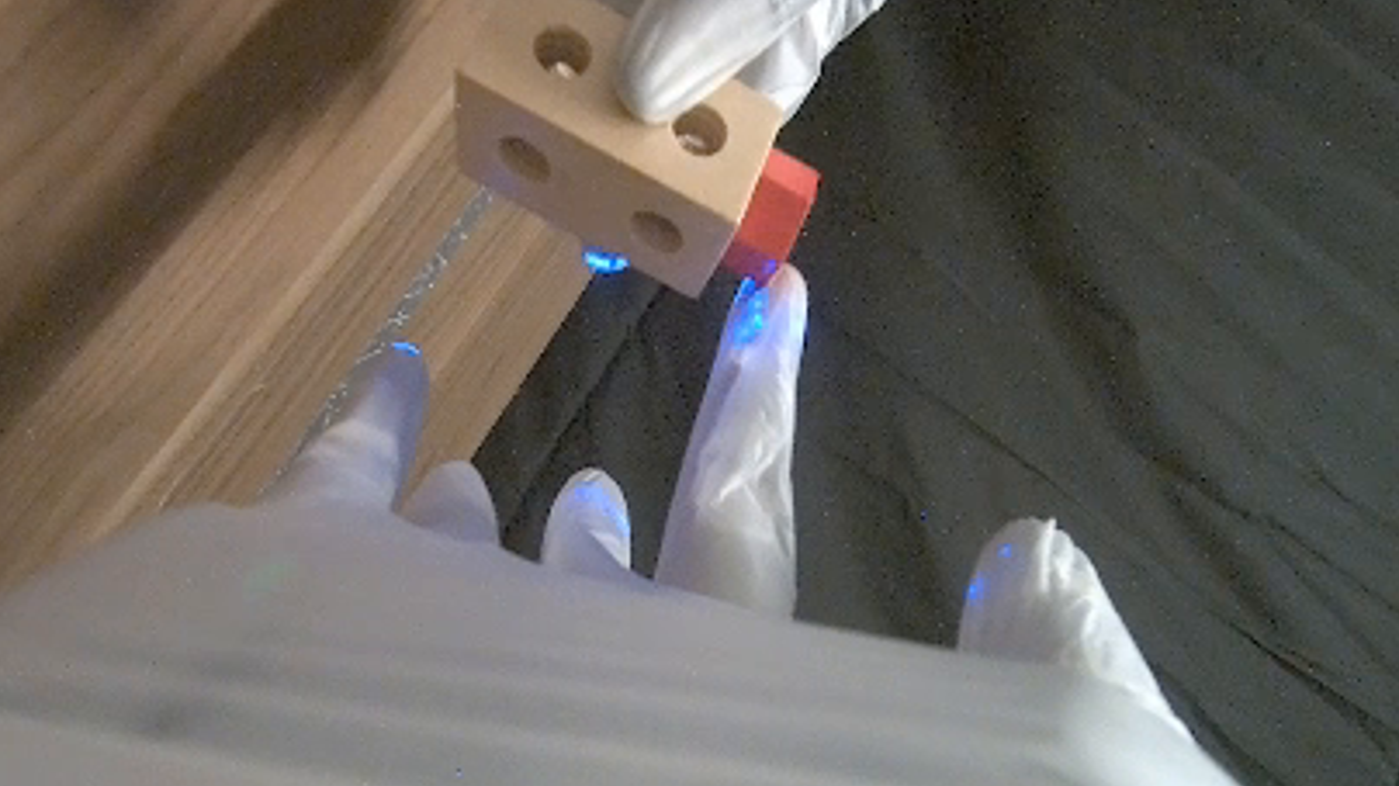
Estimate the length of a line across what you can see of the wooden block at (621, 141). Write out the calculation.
True span ~ 5.9 cm
Opposite edges: (469, 54), (742, 211)
Span in pixels = sqrt((742 - 469)**2 + (211 - 54)**2) = 315 px
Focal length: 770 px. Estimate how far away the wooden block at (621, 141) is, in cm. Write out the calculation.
Depth = focal length * true span / span in pixels = 770 * 5.9 / 315 = 14.4 cm
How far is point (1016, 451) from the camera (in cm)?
67.7
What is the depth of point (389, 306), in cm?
36.2
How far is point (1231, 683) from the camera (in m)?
0.651
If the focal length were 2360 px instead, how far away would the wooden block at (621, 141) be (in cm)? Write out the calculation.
Depth = focal length * true span / span in pixels = 2360 * 5.9 / 315 = 44.2 cm
